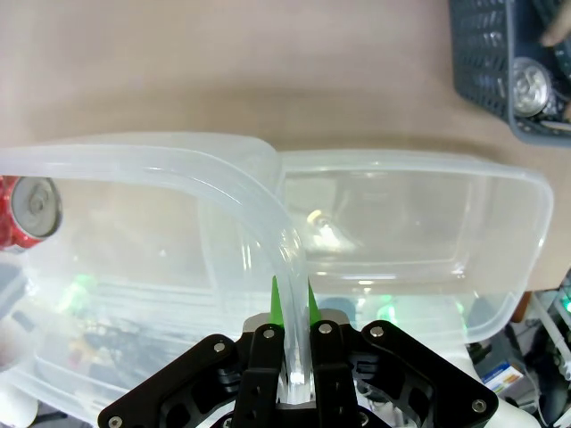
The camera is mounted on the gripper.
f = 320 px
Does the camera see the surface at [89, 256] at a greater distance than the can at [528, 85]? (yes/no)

Yes

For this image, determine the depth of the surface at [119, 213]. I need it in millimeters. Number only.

376

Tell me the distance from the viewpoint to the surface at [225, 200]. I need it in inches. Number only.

4.3

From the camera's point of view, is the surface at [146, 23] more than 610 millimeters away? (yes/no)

No

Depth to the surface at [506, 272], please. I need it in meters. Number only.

0.307

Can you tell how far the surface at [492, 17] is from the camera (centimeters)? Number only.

16.8

